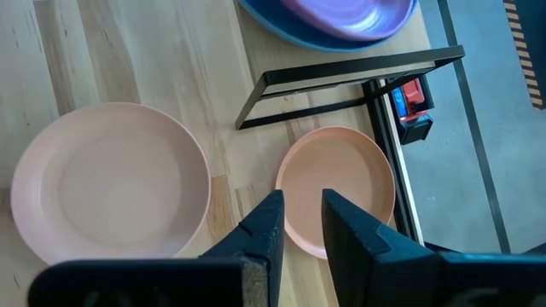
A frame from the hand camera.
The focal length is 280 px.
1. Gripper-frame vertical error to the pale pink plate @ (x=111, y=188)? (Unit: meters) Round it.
down by 0.10m
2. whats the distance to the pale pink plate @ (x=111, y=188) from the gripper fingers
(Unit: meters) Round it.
0.30m
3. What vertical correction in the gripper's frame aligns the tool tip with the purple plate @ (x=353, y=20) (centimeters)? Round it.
up by 8cm
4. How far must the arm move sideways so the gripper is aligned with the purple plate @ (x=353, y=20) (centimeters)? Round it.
right by 5cm
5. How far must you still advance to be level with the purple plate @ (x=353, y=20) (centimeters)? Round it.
16cm
